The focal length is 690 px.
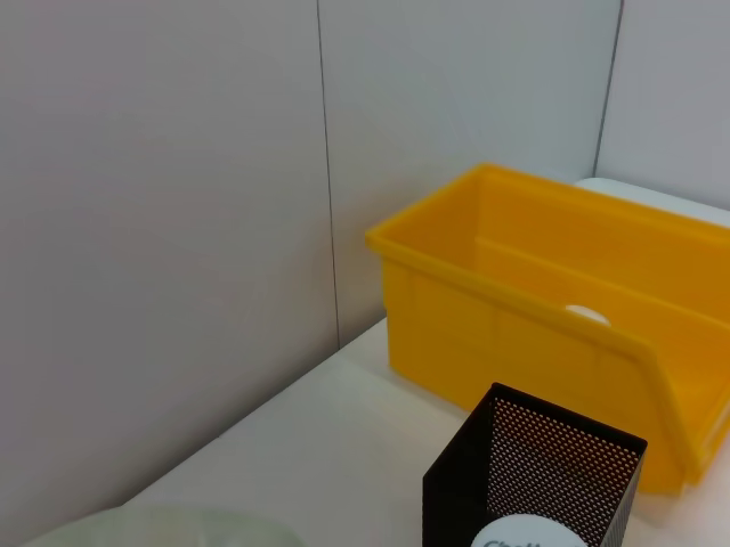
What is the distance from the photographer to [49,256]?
341 millimetres

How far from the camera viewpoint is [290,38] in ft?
1.317

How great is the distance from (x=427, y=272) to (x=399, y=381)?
0.110m

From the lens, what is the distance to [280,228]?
1.481ft

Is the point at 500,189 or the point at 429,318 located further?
the point at 500,189

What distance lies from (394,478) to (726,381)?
220 mm

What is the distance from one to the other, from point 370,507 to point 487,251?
0.217 m

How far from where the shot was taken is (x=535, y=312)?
0.371 m

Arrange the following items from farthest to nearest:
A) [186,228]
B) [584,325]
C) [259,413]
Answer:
[259,413] → [186,228] → [584,325]

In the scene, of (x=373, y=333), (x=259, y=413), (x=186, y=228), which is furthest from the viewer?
(x=373, y=333)

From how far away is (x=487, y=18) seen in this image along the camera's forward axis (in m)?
0.528

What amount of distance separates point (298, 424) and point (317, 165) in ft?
0.564

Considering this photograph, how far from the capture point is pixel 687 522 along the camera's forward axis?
1.274 feet

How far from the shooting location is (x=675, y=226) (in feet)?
1.423

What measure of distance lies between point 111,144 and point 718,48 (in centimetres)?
55.4

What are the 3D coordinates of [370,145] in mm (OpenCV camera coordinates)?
(9, -92, 486)

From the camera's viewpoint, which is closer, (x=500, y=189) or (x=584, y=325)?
(x=584, y=325)

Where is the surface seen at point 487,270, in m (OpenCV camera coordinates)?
(0.100, -0.005, 0.533)

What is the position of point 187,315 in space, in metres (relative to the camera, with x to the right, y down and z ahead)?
(-0.102, 0.023, 0.420)

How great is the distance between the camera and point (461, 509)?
0.276 metres

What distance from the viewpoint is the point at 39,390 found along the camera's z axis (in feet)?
1.189

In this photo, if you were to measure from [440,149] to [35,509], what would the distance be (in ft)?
1.215

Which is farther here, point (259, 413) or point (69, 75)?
point (259, 413)
